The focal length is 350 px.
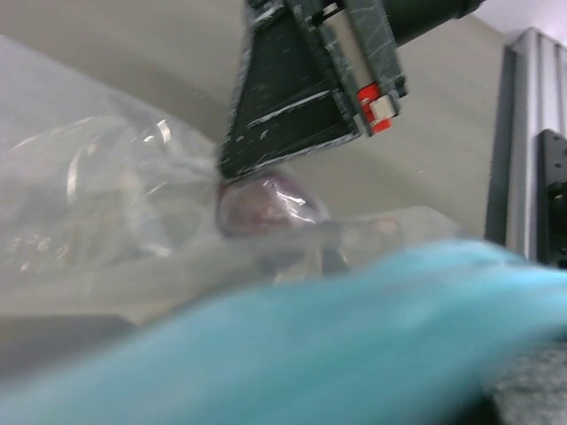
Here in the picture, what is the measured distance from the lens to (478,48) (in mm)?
402

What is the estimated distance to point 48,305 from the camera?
0.16m

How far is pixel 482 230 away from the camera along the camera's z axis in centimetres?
27.6

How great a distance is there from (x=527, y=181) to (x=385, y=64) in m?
0.27

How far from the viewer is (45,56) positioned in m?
0.21

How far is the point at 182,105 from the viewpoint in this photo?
0.754 feet

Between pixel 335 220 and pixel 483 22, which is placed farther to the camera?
pixel 483 22

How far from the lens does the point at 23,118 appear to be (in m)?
0.19

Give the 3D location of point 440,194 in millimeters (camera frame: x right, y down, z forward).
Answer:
(123, -15, 277)

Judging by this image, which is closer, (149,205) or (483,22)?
(149,205)

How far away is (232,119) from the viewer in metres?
0.17

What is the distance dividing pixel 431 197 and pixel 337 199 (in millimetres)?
86

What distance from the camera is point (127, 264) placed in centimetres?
17.5

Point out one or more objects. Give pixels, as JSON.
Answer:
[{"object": "blurred teal zip strip", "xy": [311, 345]}]

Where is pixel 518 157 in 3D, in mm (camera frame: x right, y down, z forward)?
(232, -56, 345)

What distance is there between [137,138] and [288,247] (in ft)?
0.37

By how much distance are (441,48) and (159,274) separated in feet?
1.22

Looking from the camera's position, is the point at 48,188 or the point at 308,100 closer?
the point at 308,100
